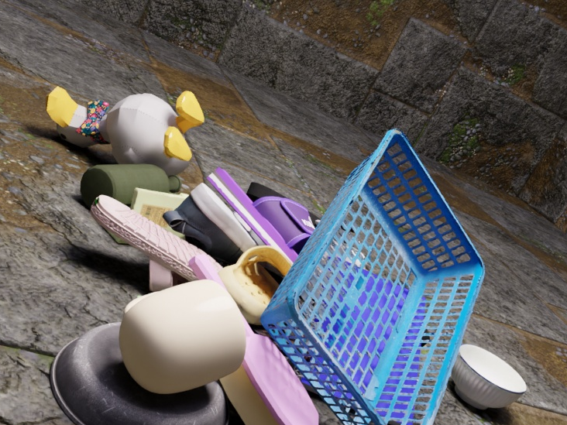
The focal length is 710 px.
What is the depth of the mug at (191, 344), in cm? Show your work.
Edges: (119, 336), (246, 336)
Physical size across the view: about 12.2 cm
Size in the image = 246 - 119 = 127 px
Distance from the camera = focal length * physical size / size in the image = 710 * 12.2 / 127 = 68.2 cm
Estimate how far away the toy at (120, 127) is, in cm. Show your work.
Edges: (46, 110), (204, 115)
Physical size across the view: about 27.7 cm
Size in the image = sqrt((204 - 46)^2 + (115 - 110)^2) = 158 px
Distance from the camera = focal length * physical size / size in the image = 710 * 27.7 / 158 = 124.5 cm
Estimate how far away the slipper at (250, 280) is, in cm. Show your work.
Edges: (234, 301), (290, 260)
Physical size across the view: about 9.4 cm
Size in the image = sqrt((290 - 234)^2 + (301 - 260)^2) = 69 px
Distance from the camera = focal length * physical size / size in the image = 710 * 9.4 / 69 = 96.7 cm
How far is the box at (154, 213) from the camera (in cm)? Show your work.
Edges: (109, 234), (183, 235)
Physical size across the view: about 11.4 cm
Size in the image = sqrt((183 - 109)^2 + (235 - 234)^2) = 74 px
Distance from the camera = focal length * physical size / size in the image = 710 * 11.4 / 74 = 109.4 cm
